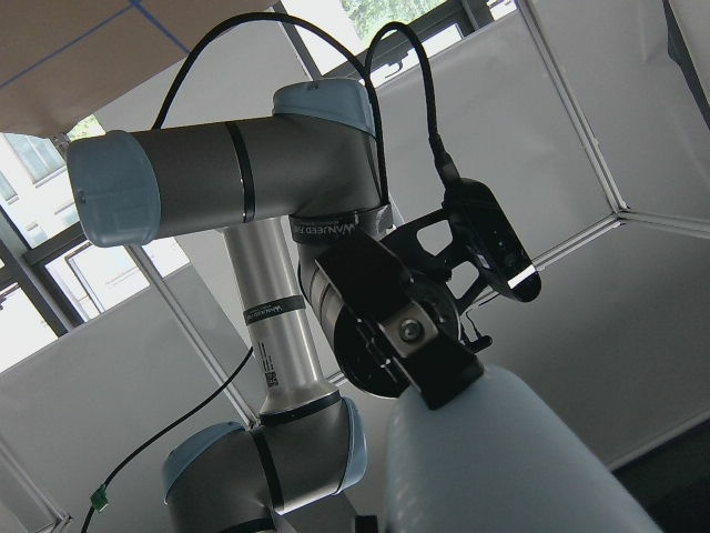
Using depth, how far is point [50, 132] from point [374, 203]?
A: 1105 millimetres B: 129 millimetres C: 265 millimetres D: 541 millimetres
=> A
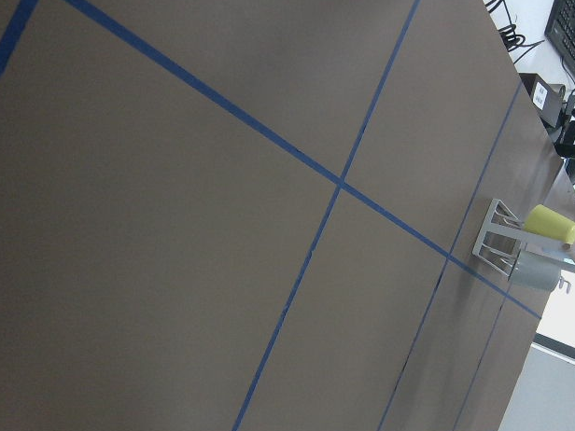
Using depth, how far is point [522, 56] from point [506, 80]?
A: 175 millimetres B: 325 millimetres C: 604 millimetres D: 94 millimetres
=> B
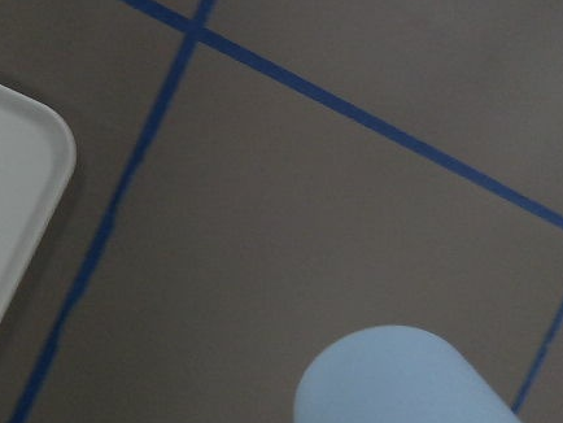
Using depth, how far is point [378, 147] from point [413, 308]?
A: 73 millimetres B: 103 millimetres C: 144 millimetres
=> C
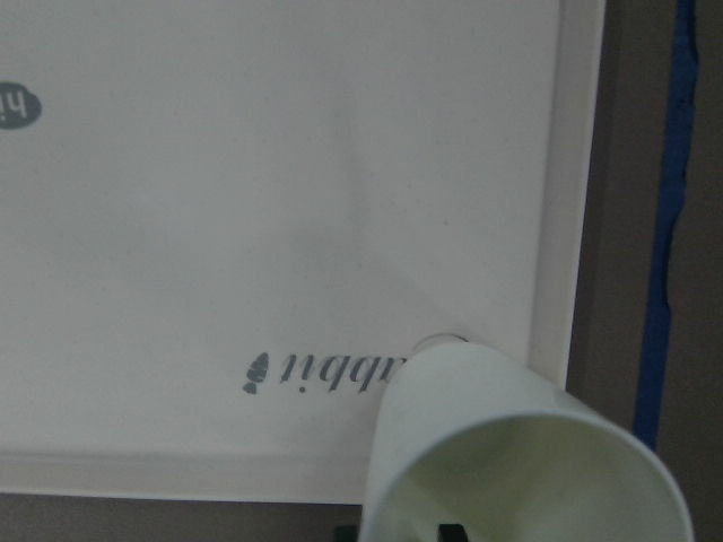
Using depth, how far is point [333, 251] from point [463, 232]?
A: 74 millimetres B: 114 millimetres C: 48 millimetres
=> C
